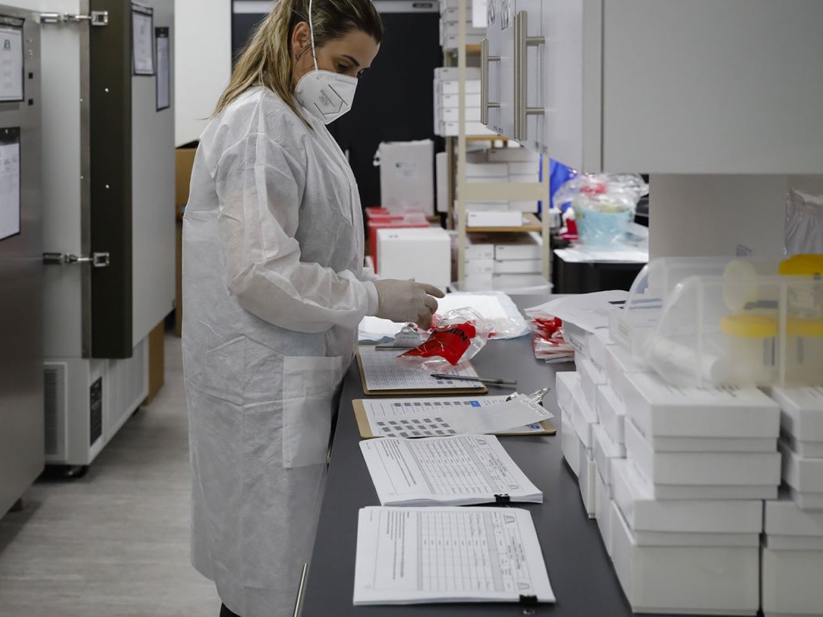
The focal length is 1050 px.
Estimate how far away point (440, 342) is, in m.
2.27
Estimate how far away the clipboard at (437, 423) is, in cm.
181.1
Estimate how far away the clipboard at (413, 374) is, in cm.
207.4
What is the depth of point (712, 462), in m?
1.08
